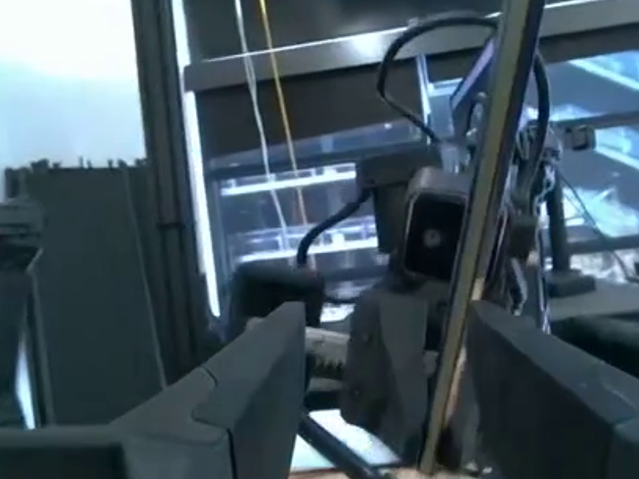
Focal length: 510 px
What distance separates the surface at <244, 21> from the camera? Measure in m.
3.405 m

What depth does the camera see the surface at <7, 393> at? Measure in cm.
61.6 cm

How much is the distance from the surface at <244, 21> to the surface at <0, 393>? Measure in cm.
324.3 cm

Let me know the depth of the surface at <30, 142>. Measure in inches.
118.3 in

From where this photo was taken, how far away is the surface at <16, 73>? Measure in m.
3.009 m

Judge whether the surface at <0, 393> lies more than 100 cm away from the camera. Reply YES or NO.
NO

